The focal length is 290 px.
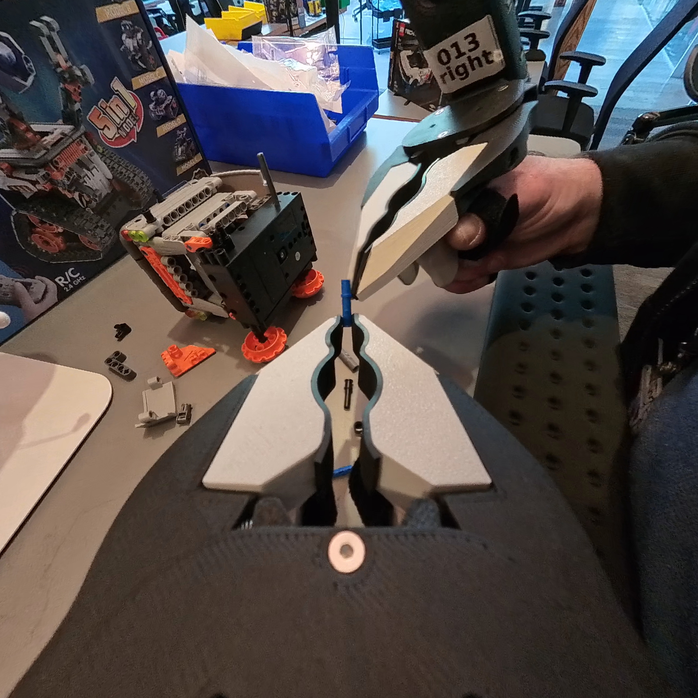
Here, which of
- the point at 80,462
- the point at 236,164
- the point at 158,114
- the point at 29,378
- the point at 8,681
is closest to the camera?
the point at 8,681

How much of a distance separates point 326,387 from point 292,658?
0.073 meters

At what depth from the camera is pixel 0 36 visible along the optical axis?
0.223 m

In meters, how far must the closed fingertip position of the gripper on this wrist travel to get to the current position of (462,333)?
0.157

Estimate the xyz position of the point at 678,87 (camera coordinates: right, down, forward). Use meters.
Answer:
(3.236, -2.572, 2.875)

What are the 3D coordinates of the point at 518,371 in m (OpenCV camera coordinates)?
(0.129, 0.017, 0.224)

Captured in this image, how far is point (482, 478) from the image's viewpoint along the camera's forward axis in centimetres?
6.5

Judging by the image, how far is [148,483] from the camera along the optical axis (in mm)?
64

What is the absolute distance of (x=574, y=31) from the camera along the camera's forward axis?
8.013 ft

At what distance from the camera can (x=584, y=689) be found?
0.037 m

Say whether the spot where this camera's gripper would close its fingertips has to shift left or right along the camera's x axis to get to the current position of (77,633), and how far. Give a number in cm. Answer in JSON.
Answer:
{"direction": "left", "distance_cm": 4.1}

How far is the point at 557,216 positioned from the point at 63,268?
45.0cm

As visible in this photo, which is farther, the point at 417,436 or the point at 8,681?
the point at 8,681

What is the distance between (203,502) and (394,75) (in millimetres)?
2054

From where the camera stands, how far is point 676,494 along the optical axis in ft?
0.469

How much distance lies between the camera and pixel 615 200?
0.205 m

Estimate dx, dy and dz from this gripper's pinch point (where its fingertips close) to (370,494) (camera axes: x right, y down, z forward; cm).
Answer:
(1.4, 11.1, 4.0)

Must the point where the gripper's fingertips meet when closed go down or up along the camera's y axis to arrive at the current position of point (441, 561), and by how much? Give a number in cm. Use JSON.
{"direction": "down", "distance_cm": 5.0}

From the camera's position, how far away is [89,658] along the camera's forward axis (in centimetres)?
3.9

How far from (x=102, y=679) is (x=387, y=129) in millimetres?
664

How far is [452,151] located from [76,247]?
374 mm

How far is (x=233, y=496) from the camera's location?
0.062m

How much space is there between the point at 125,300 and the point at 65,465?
16.9cm

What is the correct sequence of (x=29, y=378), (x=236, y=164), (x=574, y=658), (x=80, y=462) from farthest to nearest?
(x=236, y=164), (x=29, y=378), (x=80, y=462), (x=574, y=658)

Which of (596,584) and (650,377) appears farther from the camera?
(650,377)

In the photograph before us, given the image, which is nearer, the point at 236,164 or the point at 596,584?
the point at 596,584

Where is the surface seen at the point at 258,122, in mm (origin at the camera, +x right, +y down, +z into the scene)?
(-123, -309, 399)
